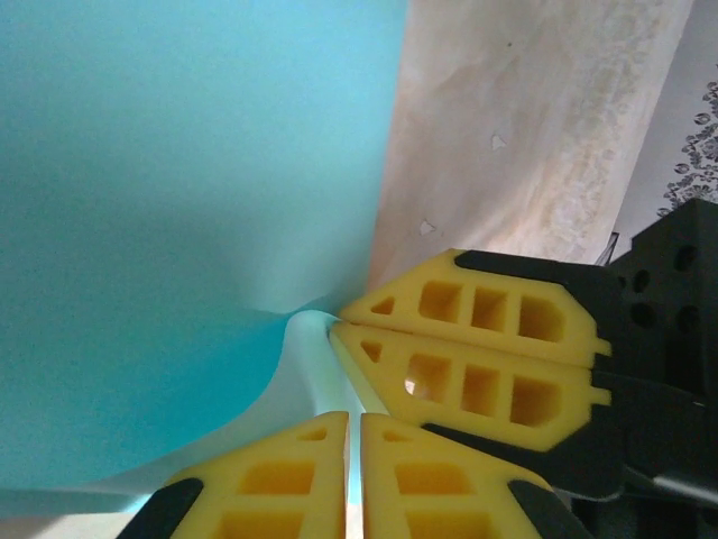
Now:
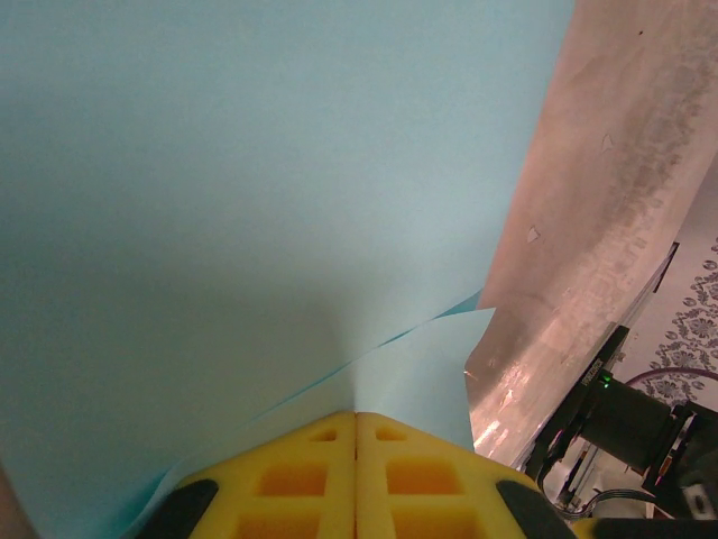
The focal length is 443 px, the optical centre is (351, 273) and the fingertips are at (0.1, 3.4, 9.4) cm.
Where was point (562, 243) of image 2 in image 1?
[466, 233]
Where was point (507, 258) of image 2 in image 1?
[399, 250]
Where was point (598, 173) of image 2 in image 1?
[494, 170]
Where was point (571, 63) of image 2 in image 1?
[432, 74]
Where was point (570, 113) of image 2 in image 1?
[443, 119]
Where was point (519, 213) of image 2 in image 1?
[404, 210]
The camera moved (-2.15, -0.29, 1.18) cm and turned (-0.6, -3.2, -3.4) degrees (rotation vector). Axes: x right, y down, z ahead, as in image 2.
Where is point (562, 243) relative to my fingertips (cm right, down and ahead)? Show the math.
In image 1: (466, 233)
Lens distortion: small
Without the rotation = (466, 233) rotated by (0.6, 3.2, 3.4) degrees = (495, 235)
Parallax in x = 495 − 562 = -67 px
Pixels from centre = 495 − 351 = 144 px
Depth = (focal length × move right − pixels from centre × move ahead) ÷ parallax = (443 × (-2.15) − 144 × 1.18) ÷ (-67) = (-952.45 − 169.92) ÷ (-67) = -1122.37 ÷ (-67) = 16.8 cm
Right of the camera = (x − centre x) × depth ÷ focal length = (562 − 351) × 16.8 ÷ 443 = 8.0 cm
Down from the camera = (y − centre y) × depth ÷ focal length = (243 − 273) × 16.8 ÷ 443 = -1.1 cm
Offset = (right, down, depth) − fingertips = (8.0, -1.1, 16.8) − (0.1, 3.4, 9.4) = (7.9, -4.5, 7.4) cm
Would closing now pinch that exact spot? no
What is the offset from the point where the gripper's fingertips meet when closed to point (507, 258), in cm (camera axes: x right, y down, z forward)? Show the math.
In image 1: (399, 250)
Lens distortion: small
Without the rotation = (399, 250) rotated by (0.6, 3.2, 3.4) degrees = (426, 249)
Parallax in x = 426 − 507 = -81 px
Pixels from centre = 426 − 351 = 75 px
Depth = (focal length × move right − pixels from centre × move ahead) ÷ parallax = (443 × (-2.15) − 75 × 1.18) ÷ (-81) = (-952.45 − 88.5) ÷ (-81) = -1040.95 ÷ (-81) = 12.9 cm
Right of the camera = (x − centre x) × depth ÷ focal length = (507 − 351) × 12.9 ÷ 443 = 4.5 cm
Down from the camera = (y − centre y) × depth ÷ focal length = (258 − 273) × 12.9 ÷ 443 = -0.4 cm
Offset = (right, down, depth) − fingertips = (4.5, -0.4, 12.9) − (0.1, 3.4, 9.4) = (4.4, -3.8, 3.5) cm
Would closing now pinch that exact spot? no
